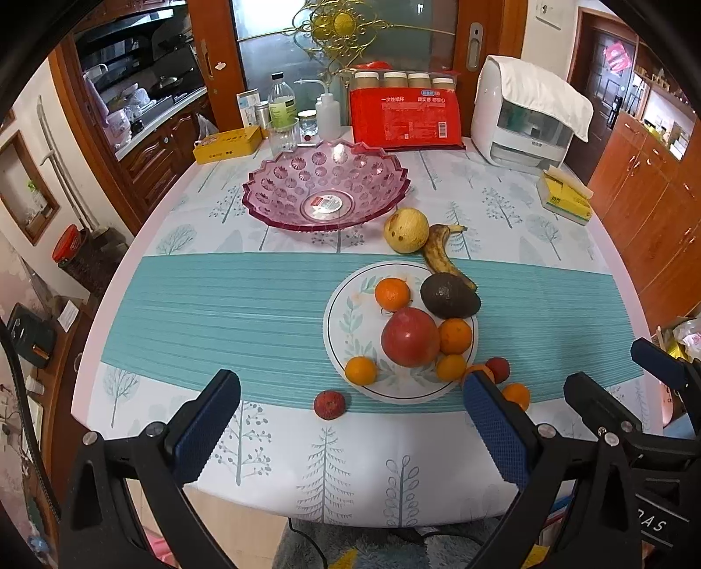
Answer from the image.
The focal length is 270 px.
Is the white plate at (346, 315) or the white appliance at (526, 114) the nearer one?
the white plate

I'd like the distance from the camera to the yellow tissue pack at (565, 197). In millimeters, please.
428 mm

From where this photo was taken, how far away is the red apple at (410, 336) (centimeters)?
27.1 cm

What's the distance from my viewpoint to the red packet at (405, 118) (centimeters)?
51.3 cm

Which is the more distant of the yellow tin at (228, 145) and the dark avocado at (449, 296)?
the yellow tin

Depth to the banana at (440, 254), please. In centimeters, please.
36.3 cm

